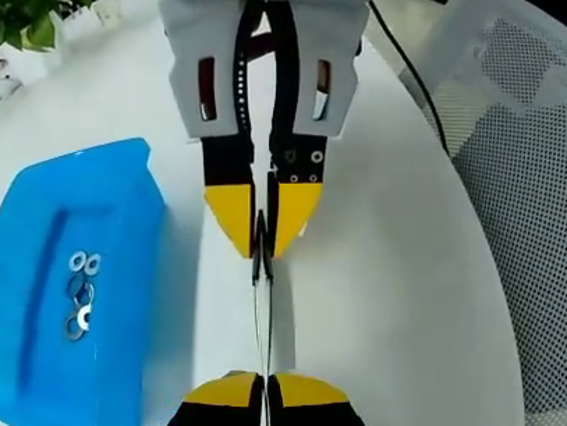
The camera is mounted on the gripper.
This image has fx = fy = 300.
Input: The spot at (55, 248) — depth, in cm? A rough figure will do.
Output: Its depth is about 17 cm.
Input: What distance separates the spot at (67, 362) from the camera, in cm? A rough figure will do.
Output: Approximately 12 cm.
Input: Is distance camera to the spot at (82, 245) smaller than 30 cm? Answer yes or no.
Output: yes
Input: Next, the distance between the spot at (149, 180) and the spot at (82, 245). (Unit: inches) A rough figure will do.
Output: It's about 3 in.
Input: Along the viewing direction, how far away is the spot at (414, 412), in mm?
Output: About 114 mm.
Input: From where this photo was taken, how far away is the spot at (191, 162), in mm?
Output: 217 mm from the camera.
